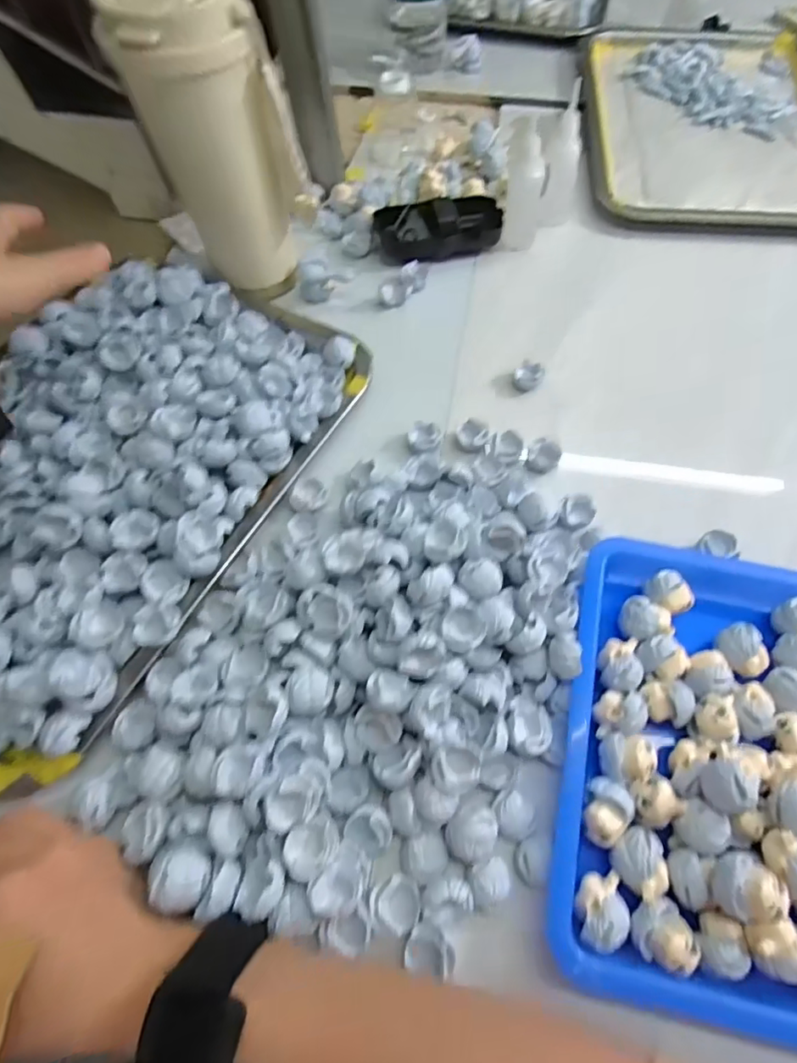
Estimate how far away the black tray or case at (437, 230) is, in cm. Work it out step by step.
Edges: (377, 241), (503, 218)
Real span ≈ 11.2 cm
Apparent span = √((503 - 377)² + (241 - 218)²) = 128 px
Focal length ≈ 540 px
Distance = focal length · real span / apparent span = 540 · 11.2 / 128 = 47.2 cm
